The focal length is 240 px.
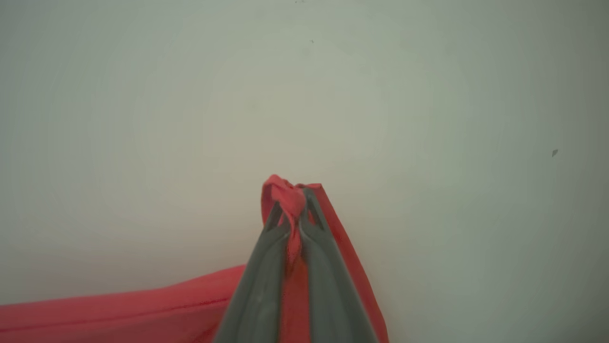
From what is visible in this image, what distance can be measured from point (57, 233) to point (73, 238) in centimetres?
1.7

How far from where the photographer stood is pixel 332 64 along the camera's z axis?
0.233m

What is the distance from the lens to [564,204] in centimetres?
22.9

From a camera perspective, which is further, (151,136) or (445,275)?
(445,275)

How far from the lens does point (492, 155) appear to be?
222mm

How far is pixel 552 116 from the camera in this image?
0.686 feet

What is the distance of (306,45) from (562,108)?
25.1 centimetres

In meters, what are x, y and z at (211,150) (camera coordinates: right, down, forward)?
(-0.087, -0.019, 0.223)

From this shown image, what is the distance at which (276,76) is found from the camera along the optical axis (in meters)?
0.228

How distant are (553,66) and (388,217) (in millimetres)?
218

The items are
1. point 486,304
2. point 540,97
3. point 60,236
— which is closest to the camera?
point 540,97

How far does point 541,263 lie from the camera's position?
251 mm

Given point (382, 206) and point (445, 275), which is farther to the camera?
point (445, 275)

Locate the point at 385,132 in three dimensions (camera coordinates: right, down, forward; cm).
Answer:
(7.7, -3.6, 21.9)

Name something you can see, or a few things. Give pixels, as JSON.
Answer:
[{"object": "garment", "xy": [142, 314]}]

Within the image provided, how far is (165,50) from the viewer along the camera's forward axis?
0.223m

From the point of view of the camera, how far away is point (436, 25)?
0.226 m

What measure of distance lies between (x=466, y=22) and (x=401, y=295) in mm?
289
